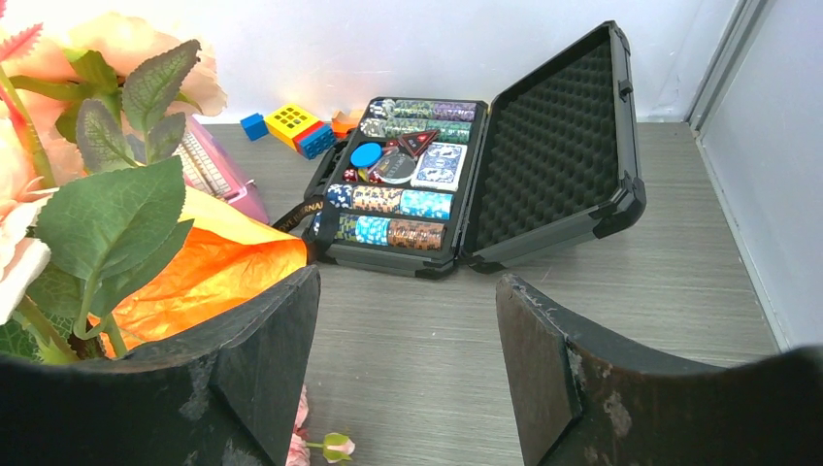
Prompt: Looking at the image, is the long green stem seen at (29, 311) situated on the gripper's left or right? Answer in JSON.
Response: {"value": "left"}

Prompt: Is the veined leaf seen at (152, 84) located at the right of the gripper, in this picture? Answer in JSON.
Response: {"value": false}

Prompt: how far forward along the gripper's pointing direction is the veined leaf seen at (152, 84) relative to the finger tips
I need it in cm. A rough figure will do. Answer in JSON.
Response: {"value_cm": 5}

